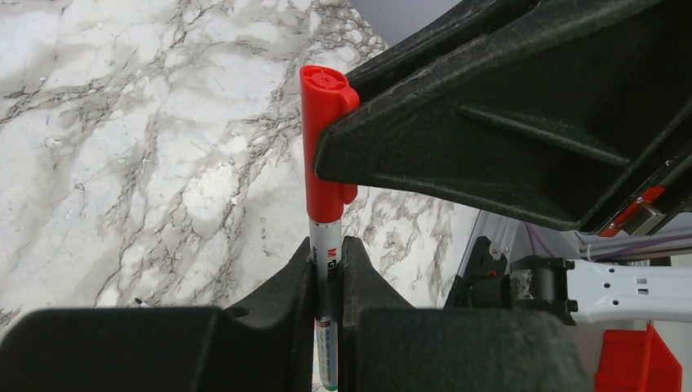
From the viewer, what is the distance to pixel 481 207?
10.0 centimetres

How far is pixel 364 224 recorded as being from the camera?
0.459 m

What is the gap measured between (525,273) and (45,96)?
53.2 cm

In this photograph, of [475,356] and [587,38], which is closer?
[475,356]

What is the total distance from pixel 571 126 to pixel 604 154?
0.036 ft

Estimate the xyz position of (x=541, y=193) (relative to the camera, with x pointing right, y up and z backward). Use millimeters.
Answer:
(58, 2, -106)

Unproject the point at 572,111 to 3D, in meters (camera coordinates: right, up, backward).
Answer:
(0.059, 0.024, -0.093)

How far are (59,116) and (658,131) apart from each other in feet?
1.333

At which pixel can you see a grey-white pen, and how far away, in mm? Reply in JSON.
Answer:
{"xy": [325, 273], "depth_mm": 101}

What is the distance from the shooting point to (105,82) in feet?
1.108

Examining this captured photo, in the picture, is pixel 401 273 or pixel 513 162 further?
pixel 401 273

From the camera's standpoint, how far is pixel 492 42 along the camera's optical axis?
7.9 centimetres

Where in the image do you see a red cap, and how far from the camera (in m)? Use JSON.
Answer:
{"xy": [317, 110], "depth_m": 0.086}

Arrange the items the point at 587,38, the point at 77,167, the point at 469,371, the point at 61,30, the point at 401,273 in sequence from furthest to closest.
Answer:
the point at 401,273
the point at 61,30
the point at 77,167
the point at 587,38
the point at 469,371

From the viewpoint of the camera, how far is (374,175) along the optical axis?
91 mm

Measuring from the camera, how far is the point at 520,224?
0.643 meters

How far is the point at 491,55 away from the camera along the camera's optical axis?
0.077 metres

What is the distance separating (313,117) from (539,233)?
68.7 cm

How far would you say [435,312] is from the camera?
3.4 cm
